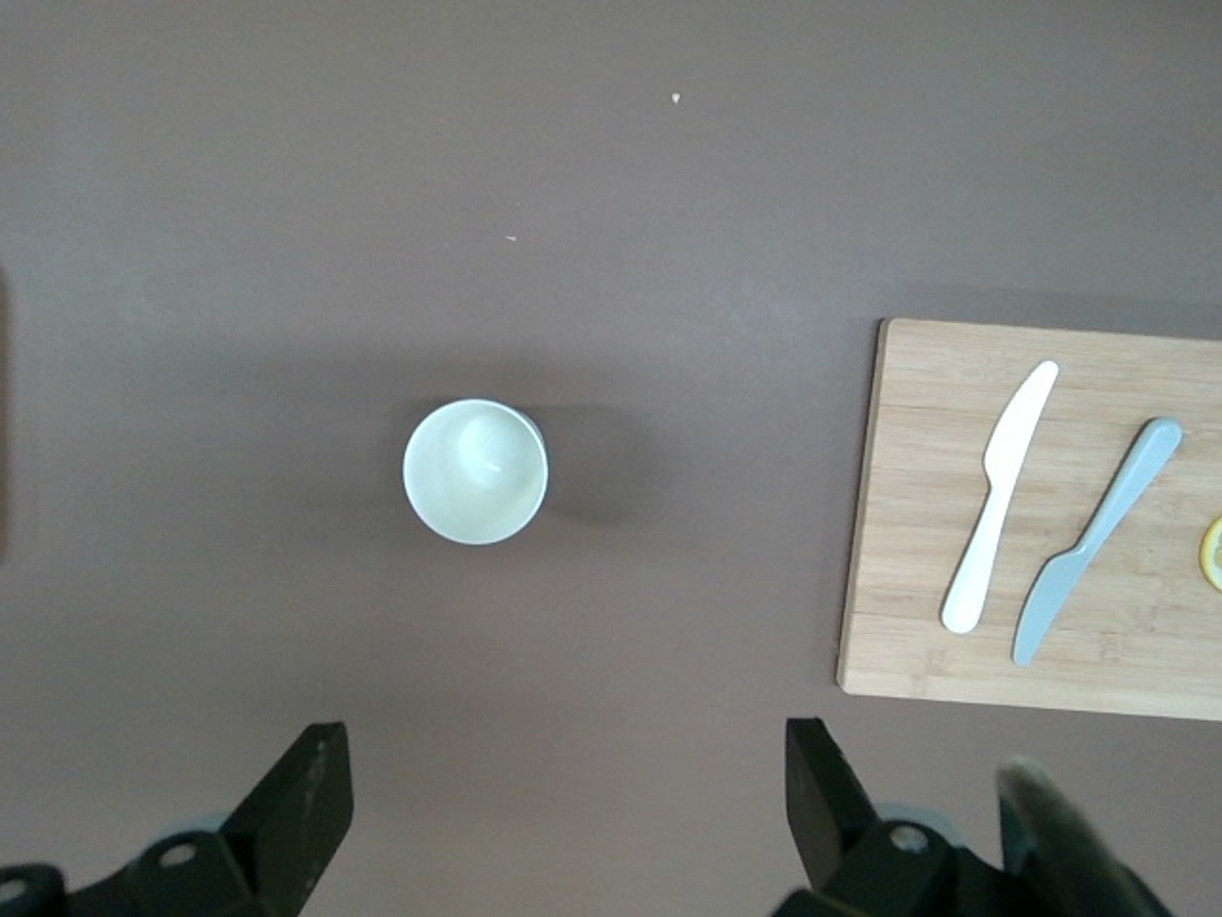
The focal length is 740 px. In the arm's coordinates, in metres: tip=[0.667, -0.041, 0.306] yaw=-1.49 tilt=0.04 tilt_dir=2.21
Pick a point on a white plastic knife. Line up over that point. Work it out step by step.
White plastic knife: at (1016, 425)
Spot straight below the gripper: (609, 490)
Gap right in the image ~ 0.244 m
Gap up in the image ~ 0.041 m
Image right, in the arm's axes = (cos(yaw), sin(yaw)) = (cos(-1.49), sin(-1.49)) = (0.081, -0.997)
Image up, in the arm's axes = (-sin(yaw), cos(yaw)) = (0.997, 0.081)
Move = gap right * image right + gap up * image up = 0.244 * (0.081, -0.997) + 0.041 * (0.997, 0.081) = (0.061, -0.240) m
New position = tip + move = (0.667, -0.041) + (0.061, -0.240) = (0.728, -0.281) m
Distance to move = sqrt(0.061**2 + (-0.240)**2) = 0.248 m
Lined up before the move (within 0.02 m)? 0.248 >= 0.02, so no
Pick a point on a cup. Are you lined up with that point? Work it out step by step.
Cup: at (478, 453)
Spot straight below the gripper: (609, 490)
Gap right in the image ~ -0.082 m
Gap up in the image ~ 0.025 m
Image right, in the arm's axes = (cos(yaw), sin(yaw)) = (cos(-1.49), sin(-1.49)) = (0.081, -0.997)
Image up, in the arm's axes = (-sin(yaw), cos(yaw)) = (0.997, 0.081)
Move = gap right * image right + gap up * image up = -0.082 * (0.081, -0.997) + 0.025 * (0.997, 0.081) = (0.018, 0.084) m
New position = tip + move = (0.667, -0.041) + (0.018, 0.084) = (0.685, 0.043) m
Distance to move = sqrt(0.018**2 + 0.084**2) = 0.086 m
Lined up (within 0.02 m)? 0.086 >= 0.02, so no
